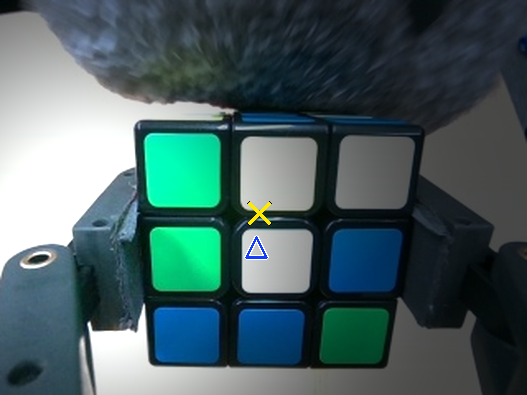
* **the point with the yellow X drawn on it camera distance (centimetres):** 8
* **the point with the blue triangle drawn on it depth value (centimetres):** 8
